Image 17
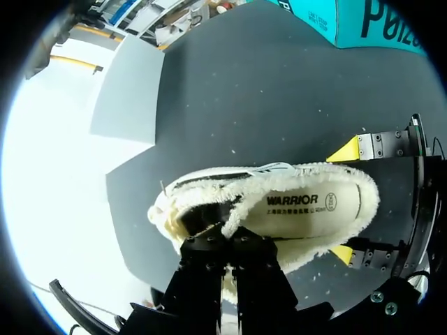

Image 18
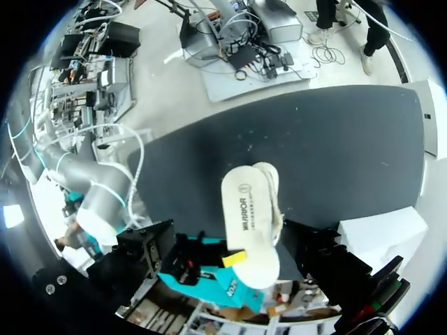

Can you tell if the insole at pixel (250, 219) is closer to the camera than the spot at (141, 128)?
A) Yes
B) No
A)

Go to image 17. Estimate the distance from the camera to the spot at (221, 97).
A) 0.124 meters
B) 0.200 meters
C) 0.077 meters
B)

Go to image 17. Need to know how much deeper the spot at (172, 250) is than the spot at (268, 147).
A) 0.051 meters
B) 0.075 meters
B)

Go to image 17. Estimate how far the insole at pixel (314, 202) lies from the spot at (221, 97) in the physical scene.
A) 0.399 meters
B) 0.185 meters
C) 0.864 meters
B)

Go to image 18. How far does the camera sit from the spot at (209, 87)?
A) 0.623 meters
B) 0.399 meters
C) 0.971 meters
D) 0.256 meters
C)

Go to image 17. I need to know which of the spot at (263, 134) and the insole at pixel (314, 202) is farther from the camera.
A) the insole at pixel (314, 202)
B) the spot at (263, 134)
B)

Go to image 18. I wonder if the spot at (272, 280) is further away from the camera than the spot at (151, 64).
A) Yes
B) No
B)

